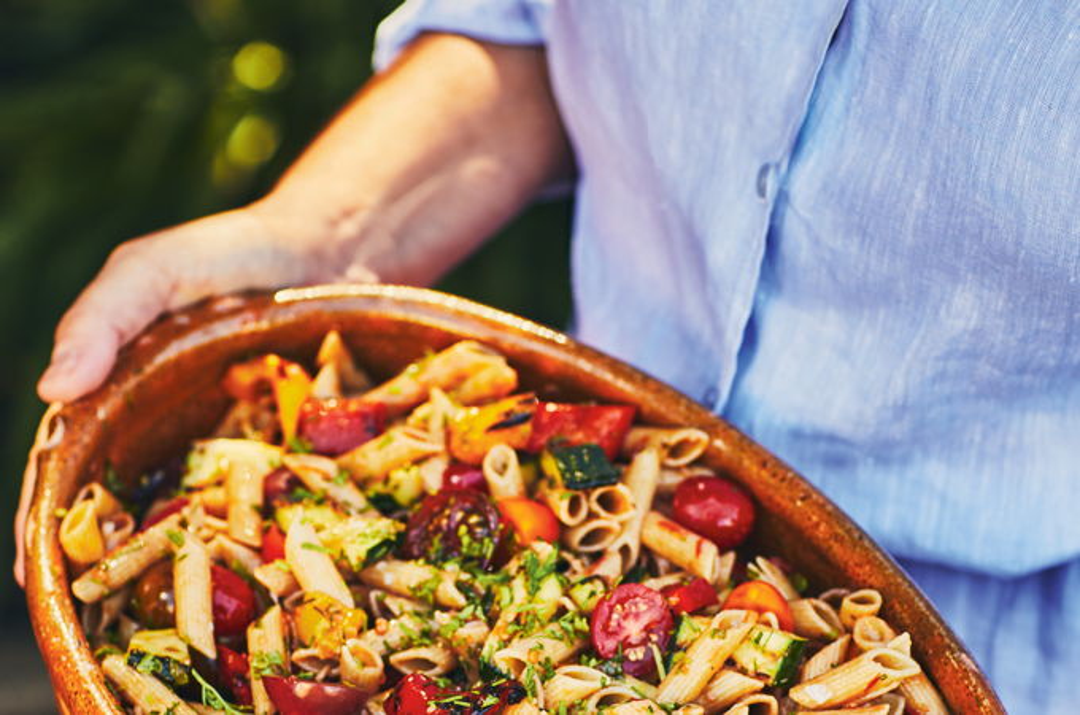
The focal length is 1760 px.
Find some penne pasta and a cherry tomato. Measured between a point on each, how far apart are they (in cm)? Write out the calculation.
Penne pasta: pixel (194, 595), depth ≈ 60.8 cm
Cherry tomato: pixel (456, 529), depth ≈ 62.8 cm
Offset across the image ≈ 9.2 cm
Depth offset = 62.8 − 60.8 = 2.0 cm
Straight-line distance = √(offset across the image² + depth offset²) = √(9.2² + 2.0²) = 9.4 cm
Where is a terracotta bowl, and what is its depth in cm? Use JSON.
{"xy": [385, 342], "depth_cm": 70.3}
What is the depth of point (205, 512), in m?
0.655
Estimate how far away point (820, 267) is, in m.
0.658
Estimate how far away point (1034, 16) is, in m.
0.586
